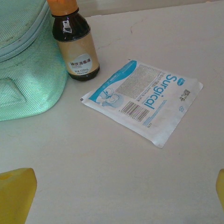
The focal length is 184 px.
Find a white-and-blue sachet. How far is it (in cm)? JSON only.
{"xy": [143, 100], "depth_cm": 20.5}
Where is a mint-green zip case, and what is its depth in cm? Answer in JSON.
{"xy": [8, 60], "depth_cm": 16.5}
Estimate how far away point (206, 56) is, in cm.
24.3
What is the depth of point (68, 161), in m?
0.17
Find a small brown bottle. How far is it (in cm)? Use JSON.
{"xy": [74, 46], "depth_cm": 20.7}
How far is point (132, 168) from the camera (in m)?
0.16
